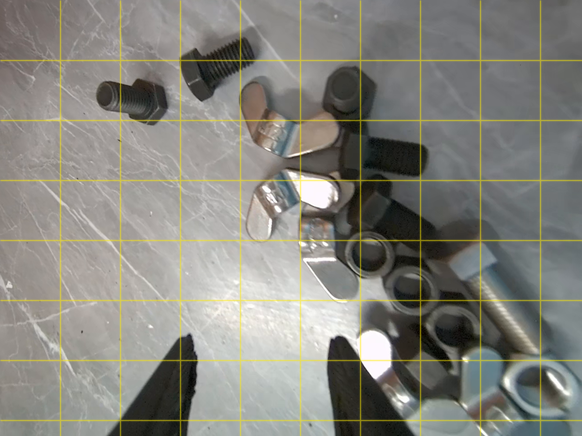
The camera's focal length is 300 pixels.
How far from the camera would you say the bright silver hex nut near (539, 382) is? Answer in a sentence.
The distance from the camera to the bright silver hex nut near (539, 382) is 12.0 cm.
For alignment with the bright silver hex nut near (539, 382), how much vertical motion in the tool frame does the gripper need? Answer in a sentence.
In the eye-in-hand camera, the up/down gap between the gripper's aim and the bright silver hex nut near (539, 382) is 3.4 cm down.
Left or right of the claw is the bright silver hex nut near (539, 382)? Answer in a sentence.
In this image, the bright silver hex nut near (539, 382) sits on the gripper's right.
